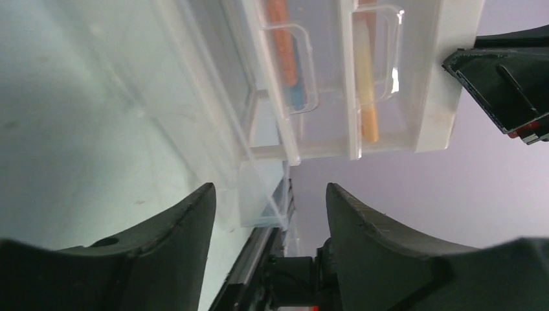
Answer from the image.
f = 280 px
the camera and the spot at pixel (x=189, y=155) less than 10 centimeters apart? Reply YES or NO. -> NO
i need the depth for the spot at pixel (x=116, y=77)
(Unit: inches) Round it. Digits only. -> 6
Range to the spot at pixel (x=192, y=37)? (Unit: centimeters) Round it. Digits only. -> 25
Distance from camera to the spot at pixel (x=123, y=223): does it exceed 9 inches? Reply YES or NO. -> NO
